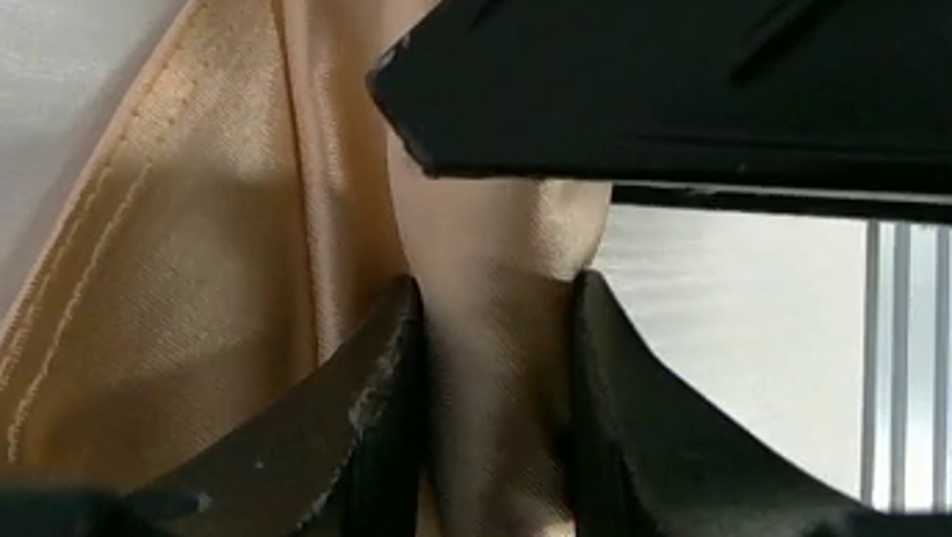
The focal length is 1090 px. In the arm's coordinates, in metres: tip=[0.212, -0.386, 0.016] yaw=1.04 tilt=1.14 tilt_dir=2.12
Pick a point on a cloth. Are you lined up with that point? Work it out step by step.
Cloth: at (247, 206)
Going straight down, the gripper lands at: (418, 293)
Offset right in the picture ≈ -0.031 m
Offset up in the picture ≈ 0.012 m
Picture right, in the arm's axes = (cos(yaw), sin(yaw)) = (cos(1.04), sin(1.04)) = (0.506, 0.862)
Picture up, in the arm's axes = (-sin(yaw), cos(yaw)) = (-0.862, 0.506)
Move = offset right × picture right + offset up × picture up = -0.031 × (0.506, 0.862) + 0.012 × (-0.862, 0.506) = (-0.026, -0.021) m
Target = tip + move = (0.212, -0.386) + (-0.026, -0.021) = (0.186, -0.407) m
Distance to move = √((-0.026)² + (-0.021)²) = 0.033 m
Lined up (within 0.02 m)? 0.033 ≥ 0.02, so no
